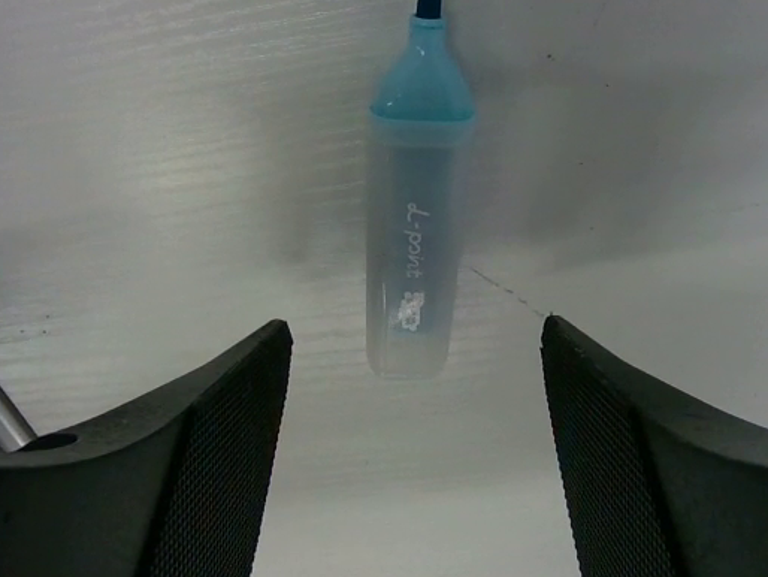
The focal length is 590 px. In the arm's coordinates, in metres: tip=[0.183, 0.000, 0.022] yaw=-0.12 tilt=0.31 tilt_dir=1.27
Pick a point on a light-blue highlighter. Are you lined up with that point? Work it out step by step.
Light-blue highlighter: pixel (413, 195)
Where the gripper would land: (409, 304)
Offset right in the picture ≈ 0.001 m
Offset up in the picture ≈ 0.033 m
Picture right, in the arm's axes = (cos(yaw), sin(yaw)) = (cos(-0.12), sin(-0.12)) = (0.993, -0.120)
Picture up, in the arm's axes = (-sin(yaw), cos(yaw)) = (0.120, 0.993)
Move = offset right · picture right + offset up · picture up = 0.001 · (0.993, -0.120) + 0.033 · (0.120, 0.993) = (0.005, 0.033) m
Target = tip + move = (0.183, 0.000) + (0.005, 0.033) = (0.188, 0.033) m
Length of the move = √(0.005² + 0.033²) = 0.033 m
Lined up (within 0.02 m)? 0.033 ≥ 0.02, so no
